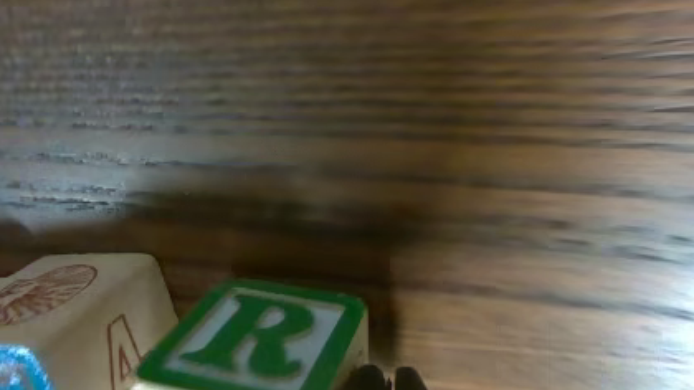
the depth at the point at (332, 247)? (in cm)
9.7 cm
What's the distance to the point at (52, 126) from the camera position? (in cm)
10.6 cm
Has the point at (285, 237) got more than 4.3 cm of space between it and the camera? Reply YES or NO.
YES
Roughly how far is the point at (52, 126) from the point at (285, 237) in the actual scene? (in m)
0.050 m
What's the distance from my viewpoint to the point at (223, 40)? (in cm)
8.9 cm
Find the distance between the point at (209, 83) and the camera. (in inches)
3.6 in
